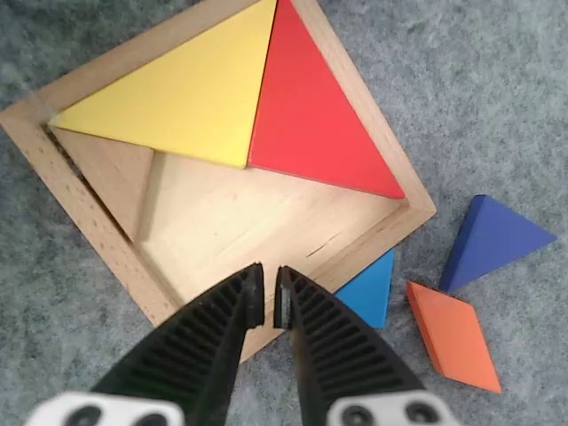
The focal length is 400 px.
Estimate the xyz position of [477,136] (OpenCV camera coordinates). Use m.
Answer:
(0.089, -0.037, 0.192)

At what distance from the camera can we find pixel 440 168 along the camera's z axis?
187 mm

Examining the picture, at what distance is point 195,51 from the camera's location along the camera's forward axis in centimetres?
14.9

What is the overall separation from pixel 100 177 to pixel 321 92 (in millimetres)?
90

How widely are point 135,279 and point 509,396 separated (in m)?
0.19

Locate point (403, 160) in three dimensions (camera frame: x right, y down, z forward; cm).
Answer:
(4.8, -2.3, 17.2)

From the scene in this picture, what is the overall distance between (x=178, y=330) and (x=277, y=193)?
0.263 ft

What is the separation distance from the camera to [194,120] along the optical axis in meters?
0.15

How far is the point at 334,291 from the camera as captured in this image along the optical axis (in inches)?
6.38

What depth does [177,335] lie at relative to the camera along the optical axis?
3.73 inches

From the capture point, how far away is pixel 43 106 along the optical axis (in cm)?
13.9

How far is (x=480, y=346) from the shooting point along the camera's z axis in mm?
184

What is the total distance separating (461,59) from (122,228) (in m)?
0.17

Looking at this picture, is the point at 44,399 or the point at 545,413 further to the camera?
the point at 545,413

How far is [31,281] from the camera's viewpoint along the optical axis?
0.476 feet

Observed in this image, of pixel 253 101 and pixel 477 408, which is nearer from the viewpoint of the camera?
pixel 253 101

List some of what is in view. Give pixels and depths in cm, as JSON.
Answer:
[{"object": "small light blue triangle", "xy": [368, 293], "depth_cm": 16.7}, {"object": "big yellow triangle", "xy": [192, 98], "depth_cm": 14.9}, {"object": "plain wood-coloured triangle", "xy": [111, 177], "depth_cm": 14.6}, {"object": "dark blue triangle", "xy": [492, 239], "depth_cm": 18.5}]

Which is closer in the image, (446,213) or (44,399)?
(44,399)
